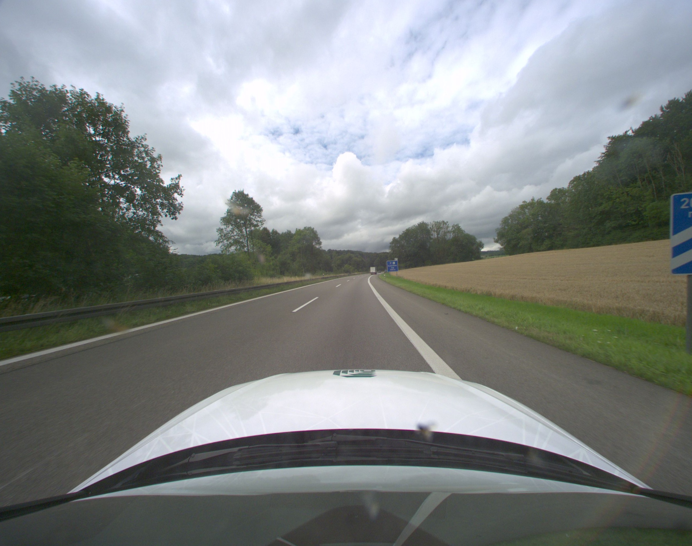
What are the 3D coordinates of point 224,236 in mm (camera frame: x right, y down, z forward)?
(-26042, -7176, 53200)

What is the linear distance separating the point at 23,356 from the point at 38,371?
4.68 feet

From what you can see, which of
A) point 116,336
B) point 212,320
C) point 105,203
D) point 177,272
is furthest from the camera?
point 177,272

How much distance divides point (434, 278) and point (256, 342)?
137ft

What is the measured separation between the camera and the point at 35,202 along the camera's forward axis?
749 centimetres

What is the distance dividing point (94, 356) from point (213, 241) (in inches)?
2081

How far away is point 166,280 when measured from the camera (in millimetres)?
13652

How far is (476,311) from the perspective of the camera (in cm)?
907

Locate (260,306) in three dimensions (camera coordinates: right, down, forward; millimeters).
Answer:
(-4293, 1638, 12308)

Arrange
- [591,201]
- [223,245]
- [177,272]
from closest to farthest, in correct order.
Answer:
1. [177,272]
2. [223,245]
3. [591,201]

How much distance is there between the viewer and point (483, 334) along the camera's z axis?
6.18m

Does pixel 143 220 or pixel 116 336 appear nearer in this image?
pixel 116 336

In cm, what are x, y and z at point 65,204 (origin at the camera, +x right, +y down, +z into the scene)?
(-952, -220, 862)

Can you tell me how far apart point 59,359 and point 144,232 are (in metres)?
14.6

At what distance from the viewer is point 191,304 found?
37.2 ft

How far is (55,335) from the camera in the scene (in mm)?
6054

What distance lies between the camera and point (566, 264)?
33551 millimetres

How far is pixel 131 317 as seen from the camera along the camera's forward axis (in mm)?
8207

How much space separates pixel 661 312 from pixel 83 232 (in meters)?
20.6

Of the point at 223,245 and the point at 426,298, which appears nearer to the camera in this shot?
the point at 426,298

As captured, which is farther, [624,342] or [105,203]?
[105,203]

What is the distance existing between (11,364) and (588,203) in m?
93.0

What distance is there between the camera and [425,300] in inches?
543
